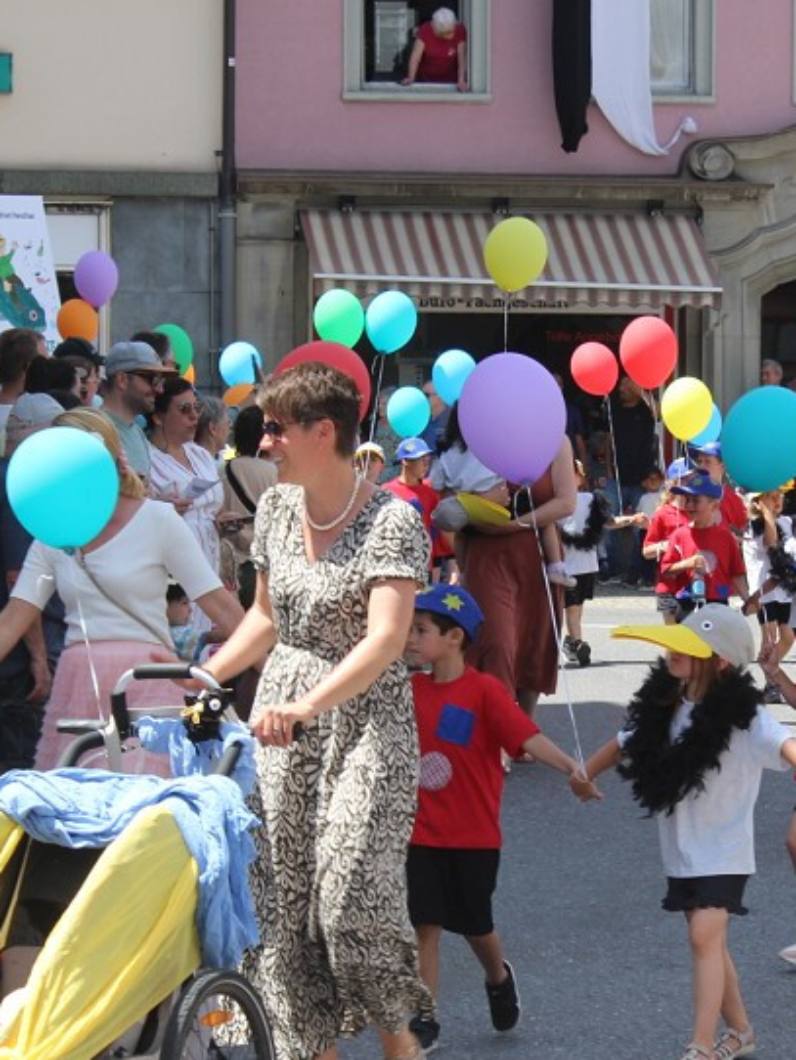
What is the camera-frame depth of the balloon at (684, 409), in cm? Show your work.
Edge pixels: (688, 376), (688, 442)
Real size across the line of sight ≈ 38.2 cm
Apparent size = 442 − 376 = 66 px
Focal length ≈ 2760 px
Distance = focal length × real size / apparent size = 2760 × 38.2 / 66 = 1597.5 cm
